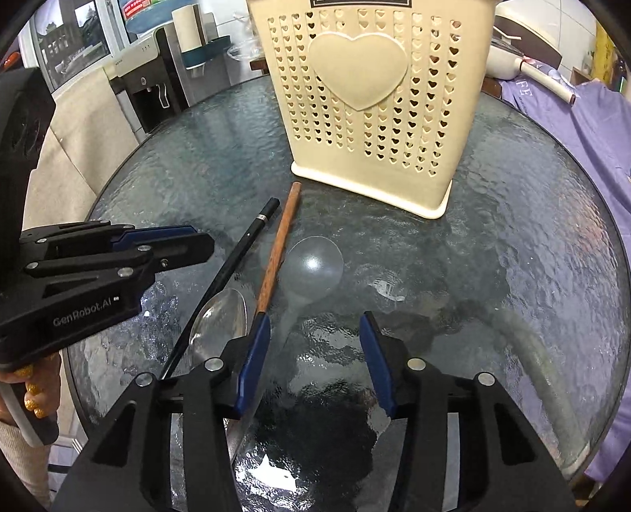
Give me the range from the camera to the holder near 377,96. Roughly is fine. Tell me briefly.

The depth is 11 centimetres.

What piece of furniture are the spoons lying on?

Table

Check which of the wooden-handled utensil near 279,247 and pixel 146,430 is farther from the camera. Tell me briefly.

It's the wooden-handled utensil near 279,247.

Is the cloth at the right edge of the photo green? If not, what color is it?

Purple

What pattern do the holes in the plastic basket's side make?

Rows of small hearts

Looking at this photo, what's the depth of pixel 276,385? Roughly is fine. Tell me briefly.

Roughly 12 centimetres from the viewpoint.

